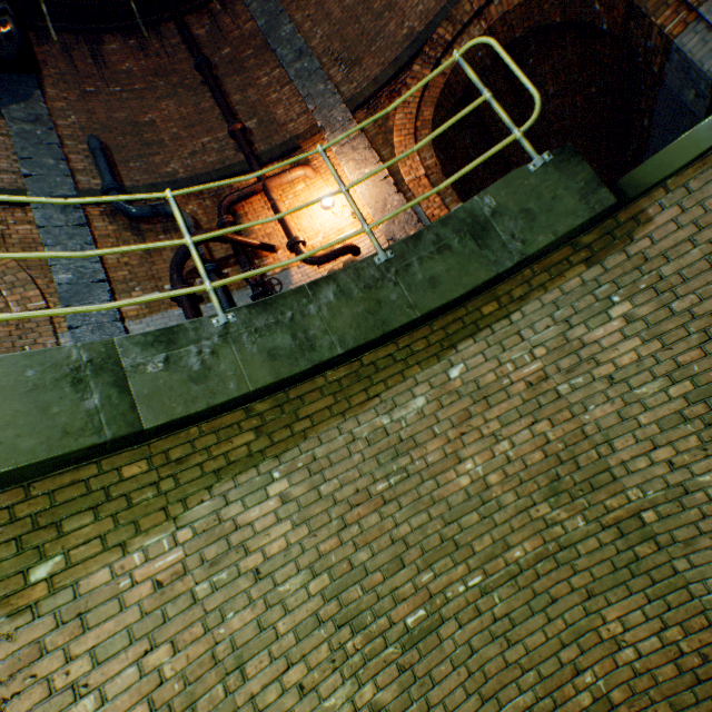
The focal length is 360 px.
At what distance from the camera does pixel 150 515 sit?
7.75ft

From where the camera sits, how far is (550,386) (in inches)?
118

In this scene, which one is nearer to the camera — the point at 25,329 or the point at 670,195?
the point at 670,195

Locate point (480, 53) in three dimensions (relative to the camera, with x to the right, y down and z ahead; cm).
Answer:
(234, -570, 672)

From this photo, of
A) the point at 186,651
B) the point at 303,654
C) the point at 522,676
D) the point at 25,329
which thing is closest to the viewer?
the point at 186,651

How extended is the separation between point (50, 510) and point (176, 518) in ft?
2.28

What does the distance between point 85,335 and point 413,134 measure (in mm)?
6650

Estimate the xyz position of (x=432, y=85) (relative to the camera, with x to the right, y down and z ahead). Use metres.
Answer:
(1.46, -5.18, 6.80)

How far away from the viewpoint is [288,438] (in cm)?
288

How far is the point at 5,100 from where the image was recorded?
21.4 feet

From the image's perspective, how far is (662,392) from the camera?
2754 mm

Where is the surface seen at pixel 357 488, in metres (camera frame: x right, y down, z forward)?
(0.01, 1.06, 2.85)

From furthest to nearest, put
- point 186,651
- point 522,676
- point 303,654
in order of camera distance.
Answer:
point 522,676 → point 303,654 → point 186,651

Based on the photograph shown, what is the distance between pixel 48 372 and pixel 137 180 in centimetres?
655

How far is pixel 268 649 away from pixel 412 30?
31.7 feet

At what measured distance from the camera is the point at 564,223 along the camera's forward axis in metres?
2.77

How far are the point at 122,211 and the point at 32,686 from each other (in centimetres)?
664

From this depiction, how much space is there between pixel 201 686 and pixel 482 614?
1946mm

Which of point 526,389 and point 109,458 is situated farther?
point 526,389

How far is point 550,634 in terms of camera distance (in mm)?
2646

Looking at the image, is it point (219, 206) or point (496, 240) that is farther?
point (219, 206)

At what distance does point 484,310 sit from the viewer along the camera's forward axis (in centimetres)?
321

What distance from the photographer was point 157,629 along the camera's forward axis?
212 cm
